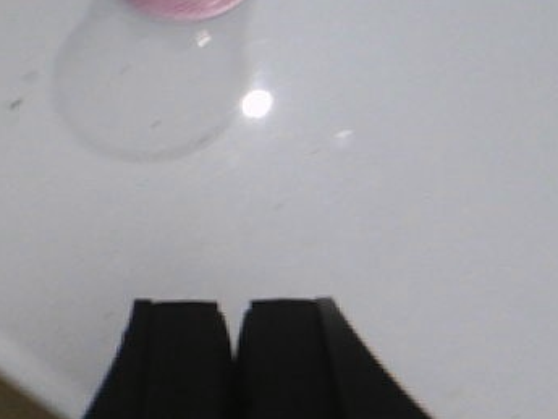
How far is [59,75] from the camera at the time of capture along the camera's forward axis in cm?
36.1

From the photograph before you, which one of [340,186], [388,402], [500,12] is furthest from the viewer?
[500,12]

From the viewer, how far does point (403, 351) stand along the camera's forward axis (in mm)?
316

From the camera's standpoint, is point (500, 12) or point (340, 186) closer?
point (340, 186)

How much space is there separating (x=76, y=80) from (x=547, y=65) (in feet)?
0.73

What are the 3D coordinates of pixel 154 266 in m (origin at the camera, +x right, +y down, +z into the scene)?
(-0.051, 0.023, 0.324)

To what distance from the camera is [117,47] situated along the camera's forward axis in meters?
0.37

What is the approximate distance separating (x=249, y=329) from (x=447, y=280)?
234 millimetres

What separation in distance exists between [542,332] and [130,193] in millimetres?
176

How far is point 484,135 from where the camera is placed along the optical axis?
36.3cm

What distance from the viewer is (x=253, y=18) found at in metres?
0.38

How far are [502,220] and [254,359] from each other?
26.1 cm

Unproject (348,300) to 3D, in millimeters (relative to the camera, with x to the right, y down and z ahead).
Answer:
(28, 36, 324)

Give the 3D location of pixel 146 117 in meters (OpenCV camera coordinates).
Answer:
(-0.060, -0.042, 0.354)

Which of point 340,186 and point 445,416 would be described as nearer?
point 445,416

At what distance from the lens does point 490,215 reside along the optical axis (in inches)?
13.60

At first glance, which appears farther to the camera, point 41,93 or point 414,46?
point 414,46

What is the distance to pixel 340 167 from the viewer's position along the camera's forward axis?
351mm

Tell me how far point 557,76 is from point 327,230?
139 millimetres

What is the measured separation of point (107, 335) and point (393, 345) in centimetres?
11.1

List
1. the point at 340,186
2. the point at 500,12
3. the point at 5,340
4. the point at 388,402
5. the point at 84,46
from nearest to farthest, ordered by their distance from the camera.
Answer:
the point at 388,402
the point at 5,340
the point at 340,186
the point at 84,46
the point at 500,12

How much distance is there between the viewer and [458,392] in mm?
311

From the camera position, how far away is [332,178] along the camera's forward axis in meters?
0.35
